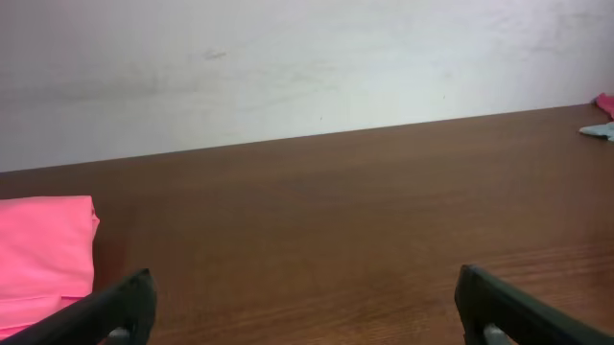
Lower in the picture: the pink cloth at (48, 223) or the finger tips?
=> the finger tips
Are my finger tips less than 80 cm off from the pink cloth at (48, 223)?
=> yes
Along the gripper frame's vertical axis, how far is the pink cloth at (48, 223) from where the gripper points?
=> down 11.7 cm
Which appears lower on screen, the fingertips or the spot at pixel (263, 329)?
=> the spot at pixel (263, 329)
